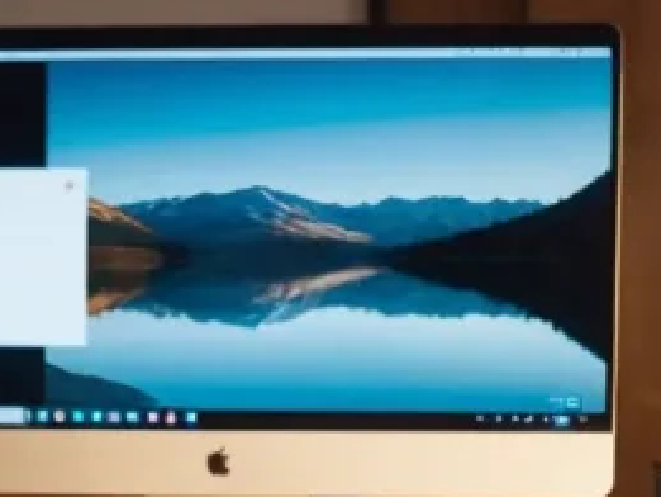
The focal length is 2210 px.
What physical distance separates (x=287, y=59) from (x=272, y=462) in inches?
12.1

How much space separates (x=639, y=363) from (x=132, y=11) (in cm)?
54

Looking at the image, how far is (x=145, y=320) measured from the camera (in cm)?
170

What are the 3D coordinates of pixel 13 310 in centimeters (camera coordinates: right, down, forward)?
(-25, 5, 171)

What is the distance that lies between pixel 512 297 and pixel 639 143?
1.00 ft

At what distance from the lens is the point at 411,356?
1.68 metres

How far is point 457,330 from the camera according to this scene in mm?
1682

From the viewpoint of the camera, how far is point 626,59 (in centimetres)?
194

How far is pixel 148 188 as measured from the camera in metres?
1.71

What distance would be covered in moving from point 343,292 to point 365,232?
0.05 m

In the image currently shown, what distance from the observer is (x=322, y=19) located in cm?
195

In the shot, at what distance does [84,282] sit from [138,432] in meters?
0.12

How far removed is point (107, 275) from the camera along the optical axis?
1.71m

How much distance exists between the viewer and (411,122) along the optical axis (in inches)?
66.8

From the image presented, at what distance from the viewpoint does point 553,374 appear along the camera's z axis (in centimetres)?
167

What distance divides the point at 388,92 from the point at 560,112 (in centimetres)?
13

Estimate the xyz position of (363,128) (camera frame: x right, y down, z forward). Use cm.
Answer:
(2, -9, 170)

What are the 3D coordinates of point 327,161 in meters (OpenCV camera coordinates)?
(0.00, -0.07, 1.70)
